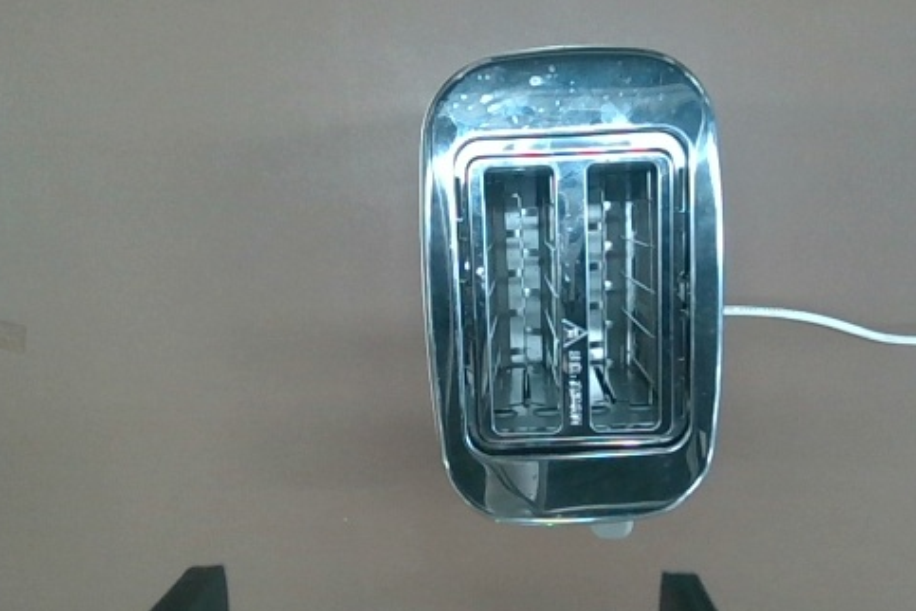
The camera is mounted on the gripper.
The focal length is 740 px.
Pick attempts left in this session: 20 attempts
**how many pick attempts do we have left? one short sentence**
There are 20 attempts left.

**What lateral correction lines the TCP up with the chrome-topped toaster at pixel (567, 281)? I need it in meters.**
0.048 metres to the right.

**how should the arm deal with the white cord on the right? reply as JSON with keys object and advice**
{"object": "white cord", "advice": "Keep clear of it, and don't pull or snag it when moving what it's attached to."}

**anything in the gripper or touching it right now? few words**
Nothing, it's empty

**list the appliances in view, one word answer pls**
Toaster

